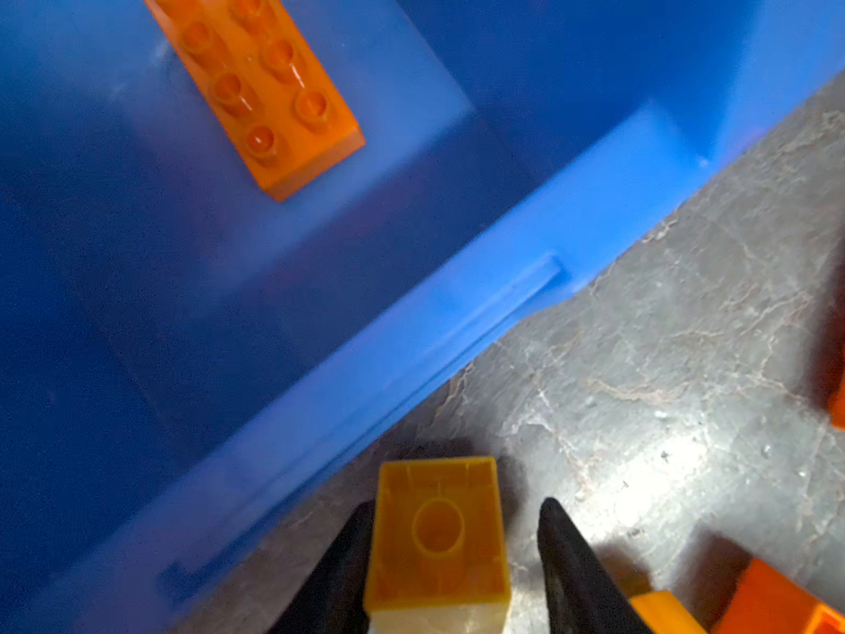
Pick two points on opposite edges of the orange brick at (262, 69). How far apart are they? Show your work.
True size ~ 3.1 cm
Edges: (208, 104), (306, 42)
Apparent size = sqrt((306 - 208)**2 + (104 - 42)**2) = 116 px
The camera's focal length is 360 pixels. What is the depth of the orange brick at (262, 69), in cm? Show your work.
Depth = focal length * true size / apparent size = 360 * 3.1 / 116 = 9.6 cm
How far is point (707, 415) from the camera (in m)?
0.110
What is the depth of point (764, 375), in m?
0.111
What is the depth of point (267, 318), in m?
0.106
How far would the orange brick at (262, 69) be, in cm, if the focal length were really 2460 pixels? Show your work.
Depth = focal length * true size / apparent size = 2460 * 3.1 / 116 = 65.7 cm
